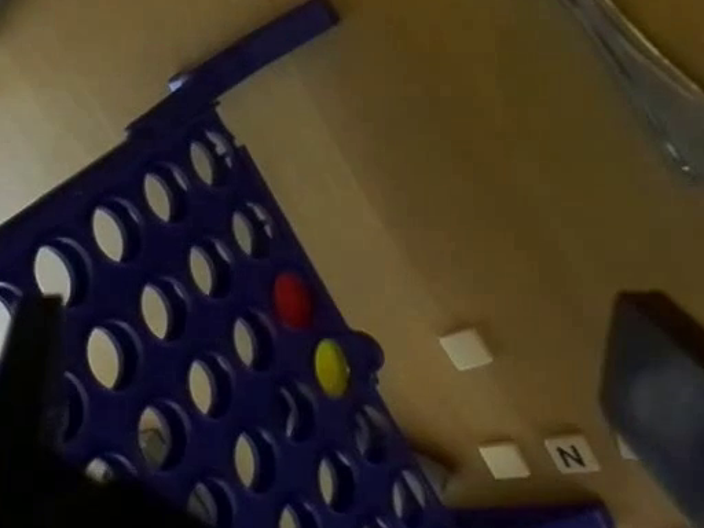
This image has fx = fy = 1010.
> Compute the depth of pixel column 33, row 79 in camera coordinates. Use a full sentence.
Pixel column 33, row 79 is at a depth of 21.1 in.
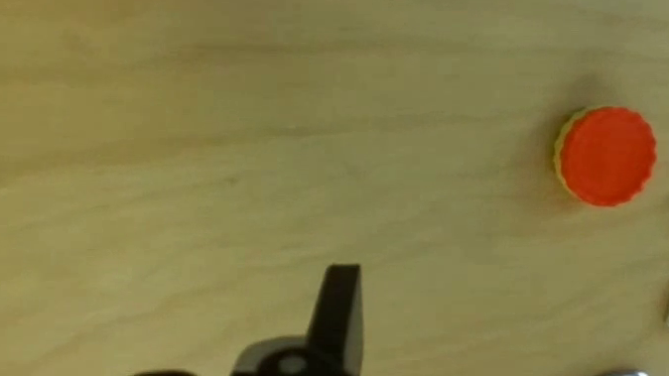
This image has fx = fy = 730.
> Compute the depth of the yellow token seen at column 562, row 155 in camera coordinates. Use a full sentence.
The yellow token seen at column 562, row 155 is at a depth of 8.7 in.
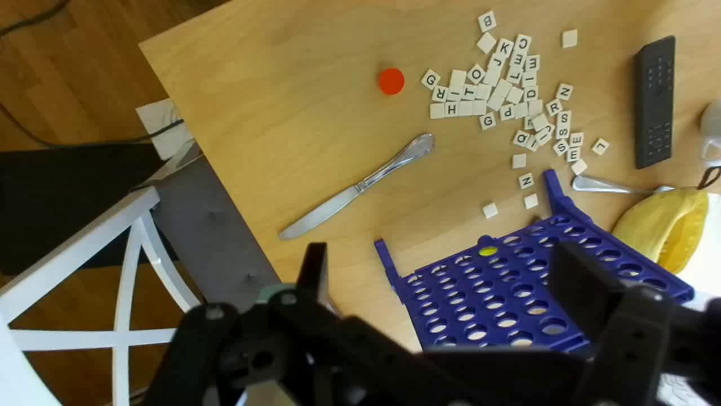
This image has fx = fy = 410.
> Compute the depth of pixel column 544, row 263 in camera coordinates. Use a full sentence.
Pixel column 544, row 263 is at a depth of 19.5 in.
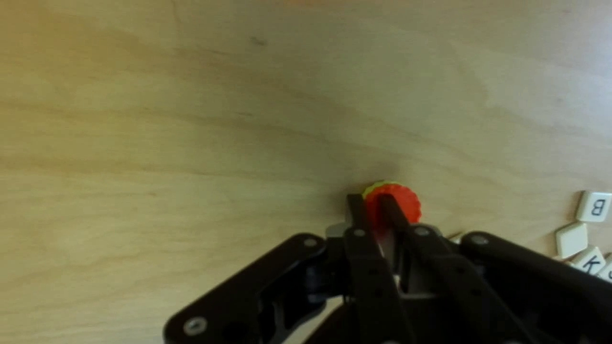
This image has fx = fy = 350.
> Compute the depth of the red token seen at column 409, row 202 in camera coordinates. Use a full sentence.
The red token seen at column 409, row 202 is at a depth of 6.8 in.
